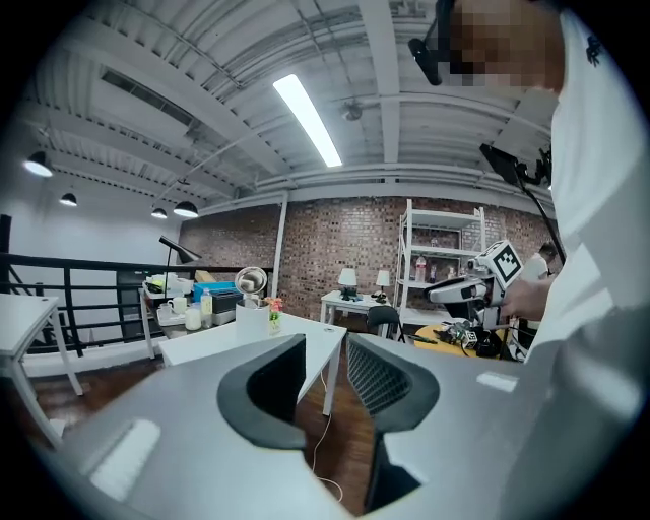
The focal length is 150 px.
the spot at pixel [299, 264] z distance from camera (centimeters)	287.2
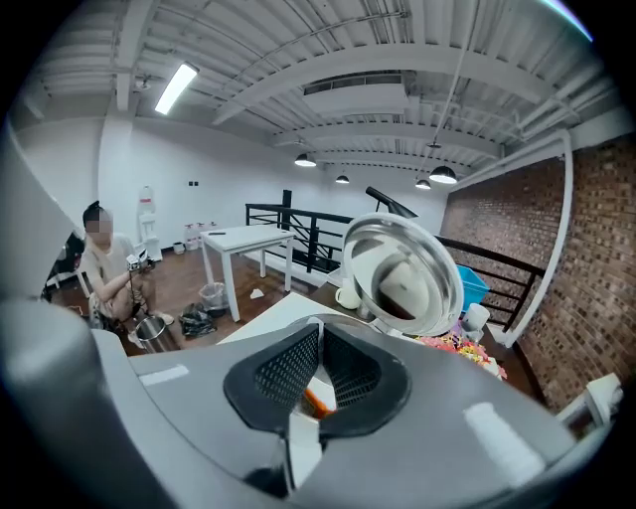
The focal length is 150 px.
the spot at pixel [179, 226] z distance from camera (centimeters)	255.8
